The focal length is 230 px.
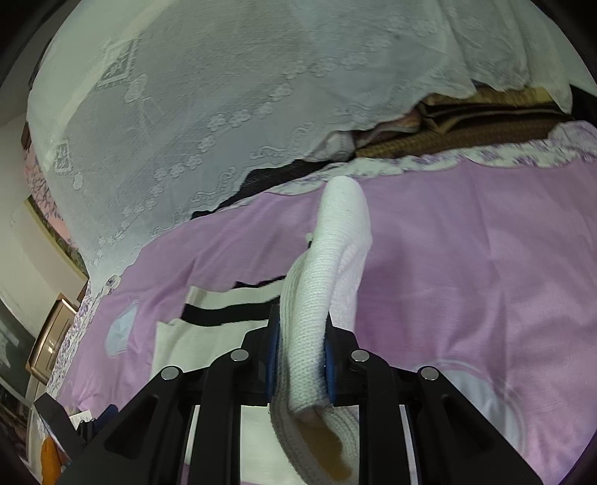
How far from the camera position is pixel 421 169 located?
302 mm

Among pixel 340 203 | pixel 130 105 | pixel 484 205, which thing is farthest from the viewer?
pixel 130 105

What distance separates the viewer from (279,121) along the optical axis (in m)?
0.445

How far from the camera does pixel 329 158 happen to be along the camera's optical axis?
1.593ft

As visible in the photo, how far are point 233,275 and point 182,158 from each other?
1.279 feet

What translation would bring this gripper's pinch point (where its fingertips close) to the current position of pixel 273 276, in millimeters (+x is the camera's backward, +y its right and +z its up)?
(-187, -38, 4)

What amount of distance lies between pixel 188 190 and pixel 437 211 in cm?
60.2

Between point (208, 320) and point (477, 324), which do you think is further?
point (208, 320)

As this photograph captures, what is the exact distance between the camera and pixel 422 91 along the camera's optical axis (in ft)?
1.039

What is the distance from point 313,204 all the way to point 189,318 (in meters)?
0.259

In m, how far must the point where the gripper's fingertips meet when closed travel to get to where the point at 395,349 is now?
0.109

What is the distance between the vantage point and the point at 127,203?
1.937 feet

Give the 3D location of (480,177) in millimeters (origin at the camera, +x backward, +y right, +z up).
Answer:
(-228, 244, 103)

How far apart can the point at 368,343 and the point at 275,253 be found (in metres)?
0.199

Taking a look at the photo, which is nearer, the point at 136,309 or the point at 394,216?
the point at 394,216

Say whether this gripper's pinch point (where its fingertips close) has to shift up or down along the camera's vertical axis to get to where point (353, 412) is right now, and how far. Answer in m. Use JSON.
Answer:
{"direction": "down", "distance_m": 0.029}

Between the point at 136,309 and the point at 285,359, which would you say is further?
the point at 136,309

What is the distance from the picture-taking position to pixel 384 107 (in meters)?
0.369

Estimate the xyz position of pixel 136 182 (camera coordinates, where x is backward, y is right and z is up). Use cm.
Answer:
(-54.9, -50.4, 21.7)

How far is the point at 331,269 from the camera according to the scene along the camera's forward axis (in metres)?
0.121

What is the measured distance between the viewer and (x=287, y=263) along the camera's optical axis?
322mm

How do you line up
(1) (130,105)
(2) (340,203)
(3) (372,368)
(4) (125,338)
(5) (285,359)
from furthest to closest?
(1) (130,105)
(4) (125,338)
(2) (340,203)
(5) (285,359)
(3) (372,368)

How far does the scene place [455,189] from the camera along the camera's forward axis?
247 mm

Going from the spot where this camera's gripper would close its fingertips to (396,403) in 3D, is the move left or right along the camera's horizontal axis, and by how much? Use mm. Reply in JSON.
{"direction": "right", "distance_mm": 27}

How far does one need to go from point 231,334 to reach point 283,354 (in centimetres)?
18.9

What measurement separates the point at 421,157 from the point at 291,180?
0.285 metres

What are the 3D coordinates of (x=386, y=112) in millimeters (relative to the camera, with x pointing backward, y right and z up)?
(-375, 174, 284)
